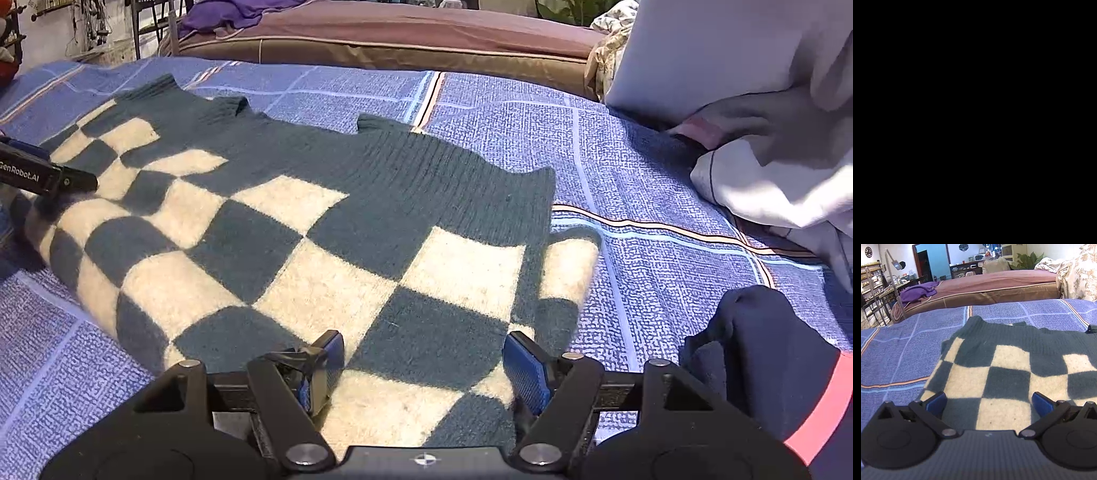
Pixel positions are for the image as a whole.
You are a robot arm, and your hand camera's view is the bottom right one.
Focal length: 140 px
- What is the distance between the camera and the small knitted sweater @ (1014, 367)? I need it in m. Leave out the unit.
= 0.176
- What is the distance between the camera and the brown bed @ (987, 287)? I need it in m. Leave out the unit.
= 0.717
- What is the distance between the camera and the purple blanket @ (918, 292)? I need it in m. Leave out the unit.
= 0.695
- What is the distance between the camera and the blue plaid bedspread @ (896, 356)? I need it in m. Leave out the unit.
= 0.274
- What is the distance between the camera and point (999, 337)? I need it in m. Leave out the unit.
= 0.221
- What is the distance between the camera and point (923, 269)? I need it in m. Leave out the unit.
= 3.623
